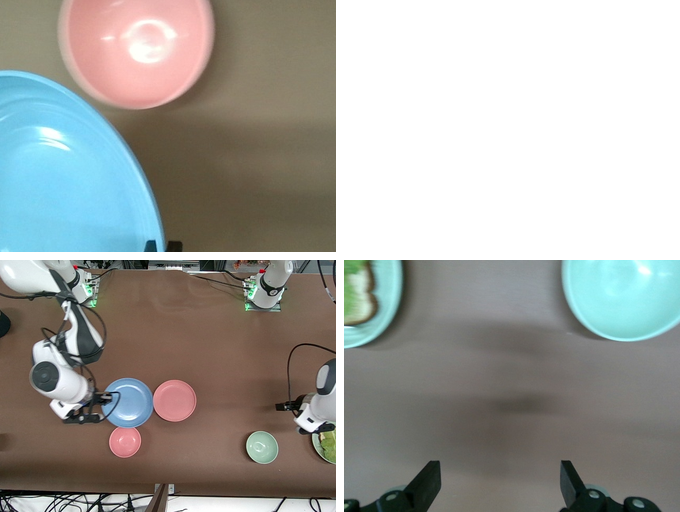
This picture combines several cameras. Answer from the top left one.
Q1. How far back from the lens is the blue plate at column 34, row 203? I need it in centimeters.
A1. approximately 18.3 cm

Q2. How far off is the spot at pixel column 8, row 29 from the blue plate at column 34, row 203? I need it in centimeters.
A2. approximately 25.3 cm

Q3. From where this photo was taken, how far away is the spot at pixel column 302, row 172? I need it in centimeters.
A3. approximately 32.2 cm

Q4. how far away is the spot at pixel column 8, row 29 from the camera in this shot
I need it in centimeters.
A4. approximately 35.8 cm

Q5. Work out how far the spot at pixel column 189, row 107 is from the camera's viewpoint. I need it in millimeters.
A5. approximately 336 mm

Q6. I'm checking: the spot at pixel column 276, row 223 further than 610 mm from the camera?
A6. no

